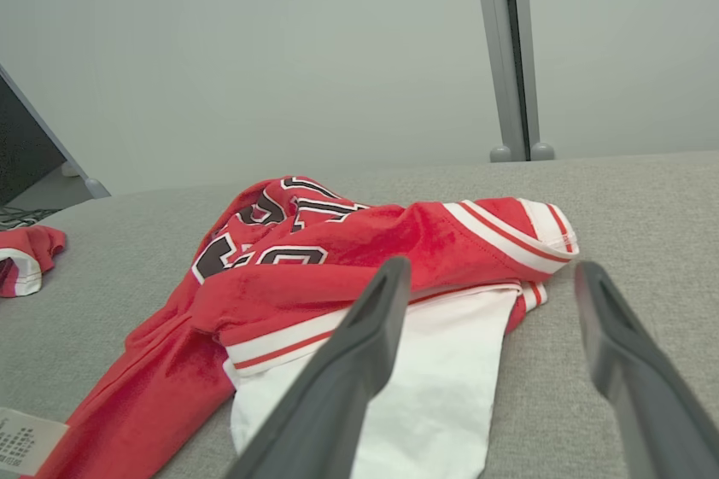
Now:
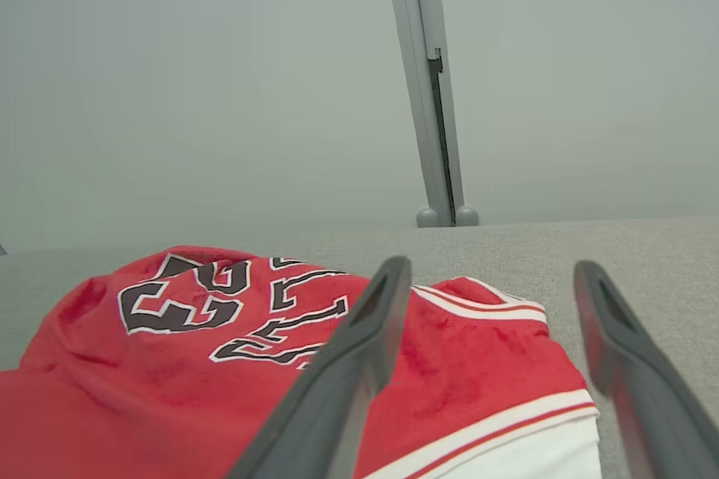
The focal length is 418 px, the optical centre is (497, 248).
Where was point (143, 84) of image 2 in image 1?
[219, 25]
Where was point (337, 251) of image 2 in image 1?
[421, 186]
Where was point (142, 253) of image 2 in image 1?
[234, 190]
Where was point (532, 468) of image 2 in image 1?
hidden
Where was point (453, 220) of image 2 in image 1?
[527, 157]
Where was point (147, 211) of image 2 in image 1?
[231, 154]
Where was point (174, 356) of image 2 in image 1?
[282, 283]
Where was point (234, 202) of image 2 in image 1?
[311, 144]
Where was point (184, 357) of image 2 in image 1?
[292, 284]
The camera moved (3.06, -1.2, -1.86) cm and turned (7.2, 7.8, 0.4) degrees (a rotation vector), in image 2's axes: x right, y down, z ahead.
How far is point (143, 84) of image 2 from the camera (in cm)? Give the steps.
Same point in image 1: (219, 25)
Lens distortion: too large to triangulate
Depth: about 63.7 cm
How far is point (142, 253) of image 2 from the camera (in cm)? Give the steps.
Same point in image 1: (234, 190)
Lens distortion: too large to triangulate
Depth: about 45.1 cm
